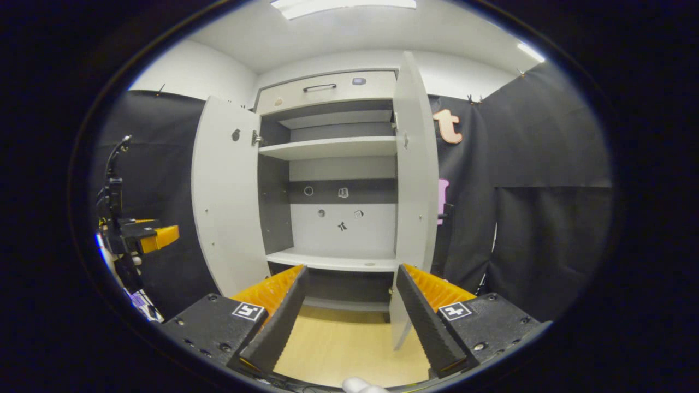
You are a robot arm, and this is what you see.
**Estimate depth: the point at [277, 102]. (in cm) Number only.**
46.9

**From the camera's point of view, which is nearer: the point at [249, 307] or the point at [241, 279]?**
point at [249, 307]

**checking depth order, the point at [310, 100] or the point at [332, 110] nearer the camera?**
point at [310, 100]

